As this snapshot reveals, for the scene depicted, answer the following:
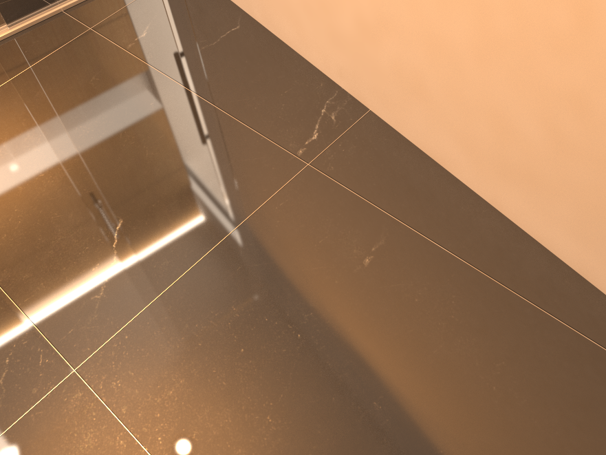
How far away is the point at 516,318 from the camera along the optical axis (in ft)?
5.61

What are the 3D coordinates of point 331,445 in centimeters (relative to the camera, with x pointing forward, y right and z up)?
(155, 7, -55)

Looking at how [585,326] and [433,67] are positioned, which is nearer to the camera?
[585,326]

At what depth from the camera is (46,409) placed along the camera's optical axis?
1.67 m

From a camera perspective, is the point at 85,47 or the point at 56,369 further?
the point at 85,47

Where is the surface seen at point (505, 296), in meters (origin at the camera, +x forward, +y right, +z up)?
(1.75, 0.58, -0.20)

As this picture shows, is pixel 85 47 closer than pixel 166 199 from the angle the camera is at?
No

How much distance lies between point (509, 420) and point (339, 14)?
1.37 meters

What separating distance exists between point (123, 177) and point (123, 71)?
602mm

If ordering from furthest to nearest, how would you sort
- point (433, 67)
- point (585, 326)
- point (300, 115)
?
point (300, 115), point (433, 67), point (585, 326)

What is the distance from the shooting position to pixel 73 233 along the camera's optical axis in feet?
6.67

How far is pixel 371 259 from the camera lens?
1.86m

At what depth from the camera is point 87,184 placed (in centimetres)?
216

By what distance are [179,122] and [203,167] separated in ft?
0.88

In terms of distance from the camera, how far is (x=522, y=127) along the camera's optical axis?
5.36 feet

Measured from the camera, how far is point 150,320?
1.81 meters

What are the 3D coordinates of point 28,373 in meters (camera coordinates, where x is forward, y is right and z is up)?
(1.74, -0.79, -0.42)

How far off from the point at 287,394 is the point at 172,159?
99 cm

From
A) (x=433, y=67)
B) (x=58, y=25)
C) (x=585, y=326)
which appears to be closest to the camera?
(x=585, y=326)

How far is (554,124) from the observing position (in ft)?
5.04

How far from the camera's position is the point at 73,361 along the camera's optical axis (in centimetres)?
175

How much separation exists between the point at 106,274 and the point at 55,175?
1.72 ft

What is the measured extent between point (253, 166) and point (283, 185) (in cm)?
14
